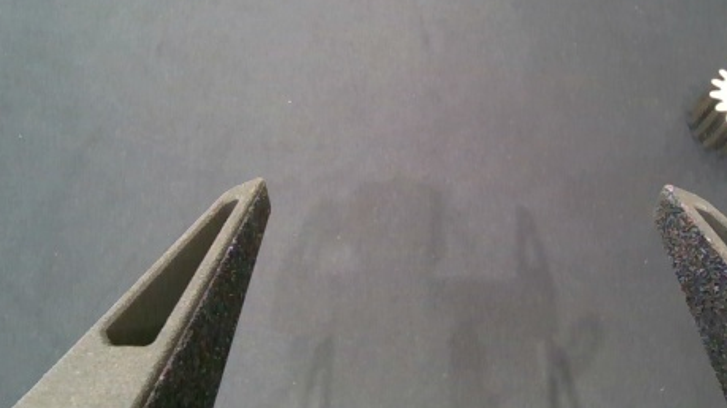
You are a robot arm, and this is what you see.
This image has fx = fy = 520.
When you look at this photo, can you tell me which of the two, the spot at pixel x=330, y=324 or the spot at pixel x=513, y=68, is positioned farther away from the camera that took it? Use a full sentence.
Checking the spot at pixel x=330, y=324 against the spot at pixel x=513, y=68, the farther from the camera turns out to be the spot at pixel x=513, y=68.
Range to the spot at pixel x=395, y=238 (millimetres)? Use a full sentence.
The scene depth at the spot at pixel x=395, y=238 is 252 millimetres.
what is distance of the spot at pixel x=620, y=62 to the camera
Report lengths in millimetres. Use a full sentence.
The depth of the spot at pixel x=620, y=62 is 281 millimetres.
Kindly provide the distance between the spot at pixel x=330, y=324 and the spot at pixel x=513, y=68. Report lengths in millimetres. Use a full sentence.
The estimated distance from the spot at pixel x=513, y=68 to the spot at pixel x=330, y=324 is 173 millimetres.
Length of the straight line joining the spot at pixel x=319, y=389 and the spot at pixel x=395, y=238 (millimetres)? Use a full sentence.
The distance separating the spot at pixel x=319, y=389 and the spot at pixel x=395, y=238 is roughly 78 millimetres.
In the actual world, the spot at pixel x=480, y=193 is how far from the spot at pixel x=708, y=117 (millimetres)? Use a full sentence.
The spot at pixel x=480, y=193 and the spot at pixel x=708, y=117 sit about 124 millimetres from each other.
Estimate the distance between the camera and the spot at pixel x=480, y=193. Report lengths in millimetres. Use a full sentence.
The spot at pixel x=480, y=193 is at a depth of 257 millimetres.
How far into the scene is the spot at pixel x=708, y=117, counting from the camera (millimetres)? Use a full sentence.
In camera coordinates, the spot at pixel x=708, y=117 has a depth of 246 millimetres.
